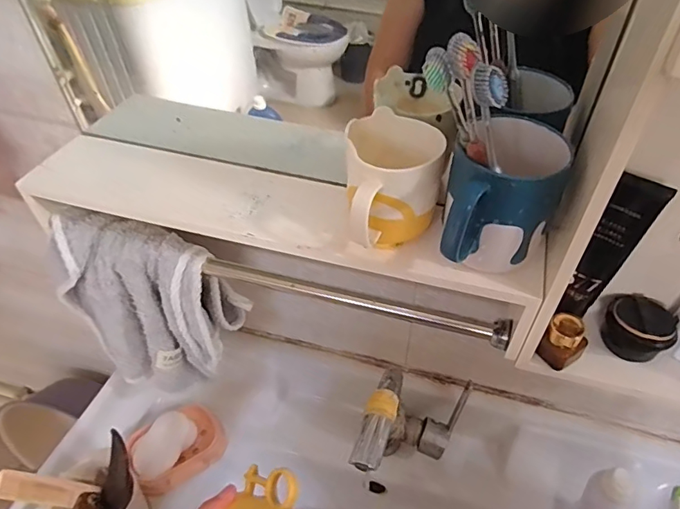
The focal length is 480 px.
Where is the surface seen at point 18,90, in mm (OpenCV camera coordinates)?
(-340, -174, 566)

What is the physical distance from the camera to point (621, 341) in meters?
0.42

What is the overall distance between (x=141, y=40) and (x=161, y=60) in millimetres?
88

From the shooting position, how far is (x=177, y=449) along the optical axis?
0.68 meters

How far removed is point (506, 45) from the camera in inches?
16.48

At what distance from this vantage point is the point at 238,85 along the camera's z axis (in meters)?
2.43

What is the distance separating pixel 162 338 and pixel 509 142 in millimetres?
428

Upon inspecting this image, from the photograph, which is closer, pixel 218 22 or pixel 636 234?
pixel 636 234

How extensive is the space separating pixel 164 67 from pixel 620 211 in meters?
1.95

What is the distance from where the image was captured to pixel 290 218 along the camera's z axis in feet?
1.50

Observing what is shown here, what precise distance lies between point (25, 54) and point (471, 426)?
0.67m

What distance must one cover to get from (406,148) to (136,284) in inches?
12.55

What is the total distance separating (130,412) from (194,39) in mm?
1694

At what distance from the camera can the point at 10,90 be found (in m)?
0.57

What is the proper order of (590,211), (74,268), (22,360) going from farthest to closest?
(22,360), (74,268), (590,211)

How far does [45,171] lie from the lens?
52.8 cm

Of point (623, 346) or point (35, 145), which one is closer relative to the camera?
point (623, 346)

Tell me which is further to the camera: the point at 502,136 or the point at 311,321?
the point at 311,321

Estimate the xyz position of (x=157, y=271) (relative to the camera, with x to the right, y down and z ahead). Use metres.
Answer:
(-0.187, 0.019, 0.524)

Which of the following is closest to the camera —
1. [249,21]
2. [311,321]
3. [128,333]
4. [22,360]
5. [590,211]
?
[590,211]

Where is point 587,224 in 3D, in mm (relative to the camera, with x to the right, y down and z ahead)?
(170, -21, 315)

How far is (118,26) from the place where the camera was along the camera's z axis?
1824 mm

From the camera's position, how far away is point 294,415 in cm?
72.4
